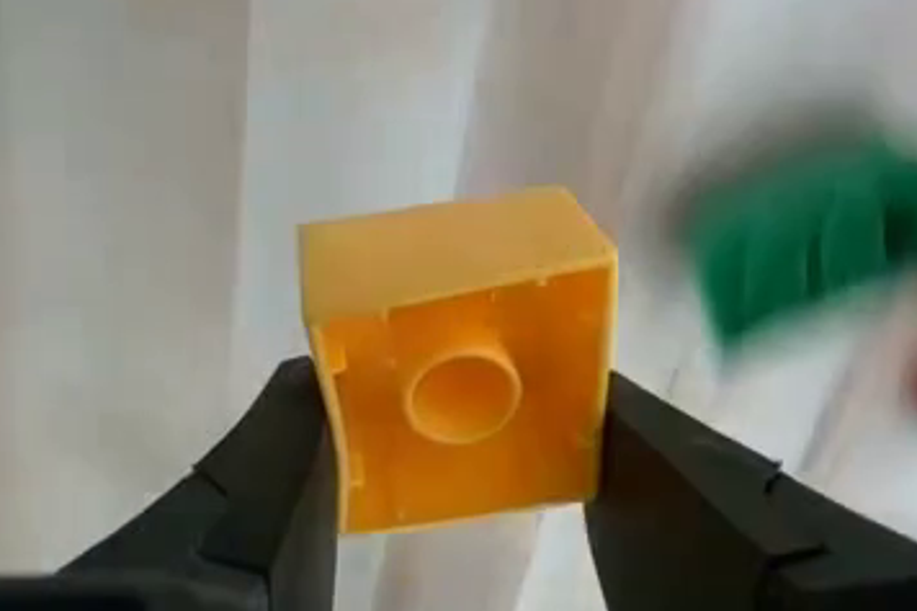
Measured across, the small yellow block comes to 0.031 m.
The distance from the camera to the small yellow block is 0.089 m.
